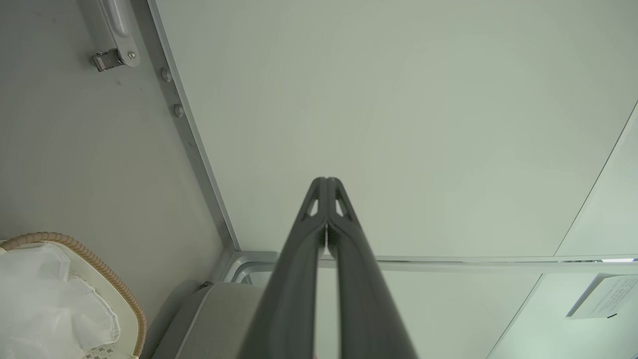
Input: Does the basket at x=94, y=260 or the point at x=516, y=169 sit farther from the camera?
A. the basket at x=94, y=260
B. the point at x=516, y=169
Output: B
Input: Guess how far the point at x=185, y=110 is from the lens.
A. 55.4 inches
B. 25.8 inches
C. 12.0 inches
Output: B
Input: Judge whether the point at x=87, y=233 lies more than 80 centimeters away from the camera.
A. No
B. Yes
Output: A
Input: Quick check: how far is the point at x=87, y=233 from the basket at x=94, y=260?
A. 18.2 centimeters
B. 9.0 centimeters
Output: A
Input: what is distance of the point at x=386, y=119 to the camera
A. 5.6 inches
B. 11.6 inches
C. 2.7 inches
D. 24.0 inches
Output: D
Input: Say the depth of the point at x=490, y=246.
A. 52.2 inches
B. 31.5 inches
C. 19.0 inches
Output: B
